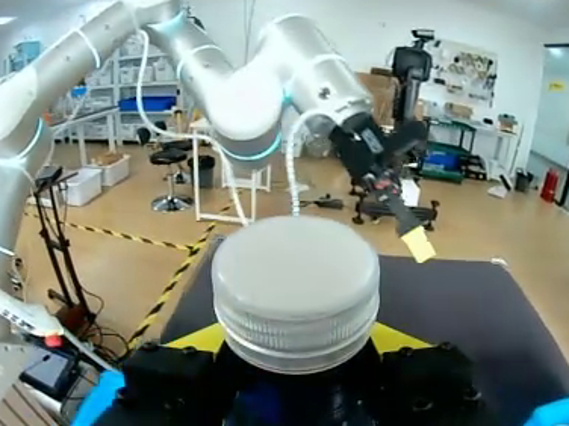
Am I right that the cap seen at column 294, row 278 is wider than 10 centimetres? Return a boolean.

false

